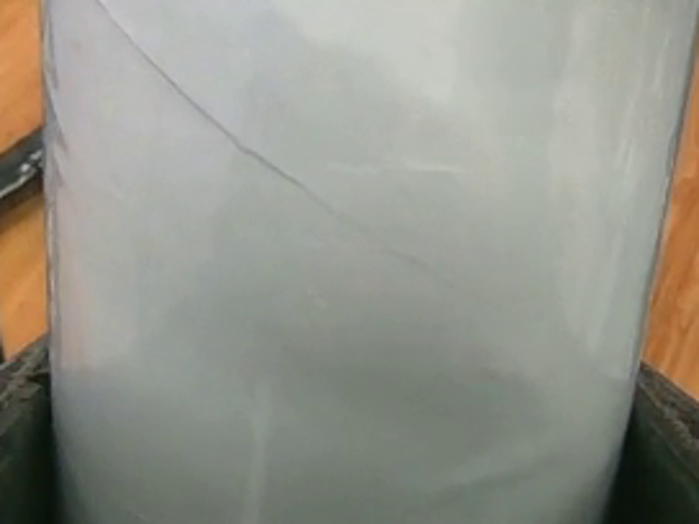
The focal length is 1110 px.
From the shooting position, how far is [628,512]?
0.406ft

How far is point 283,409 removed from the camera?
9.7cm

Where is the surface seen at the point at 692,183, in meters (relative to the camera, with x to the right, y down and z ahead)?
(0.160, -0.037, 0.520)

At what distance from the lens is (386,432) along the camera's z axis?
98 mm

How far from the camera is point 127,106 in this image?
0.304 ft

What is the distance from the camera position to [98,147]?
0.316 feet

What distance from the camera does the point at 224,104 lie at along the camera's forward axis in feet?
0.290

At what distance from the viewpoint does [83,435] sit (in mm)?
110

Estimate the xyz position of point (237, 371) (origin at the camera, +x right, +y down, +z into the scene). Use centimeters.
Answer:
(-1.0, 0.9, 9.7)

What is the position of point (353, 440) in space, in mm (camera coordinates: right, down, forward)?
(0, 16, 98)

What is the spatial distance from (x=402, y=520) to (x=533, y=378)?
0.018 m

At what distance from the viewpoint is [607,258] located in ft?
0.323

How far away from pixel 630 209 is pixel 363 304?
26mm

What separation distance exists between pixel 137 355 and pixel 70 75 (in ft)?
0.084

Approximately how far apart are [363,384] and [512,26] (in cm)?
3.2

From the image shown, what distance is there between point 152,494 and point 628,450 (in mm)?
53

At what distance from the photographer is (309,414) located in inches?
3.83

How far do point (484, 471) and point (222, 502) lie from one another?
0.024 meters
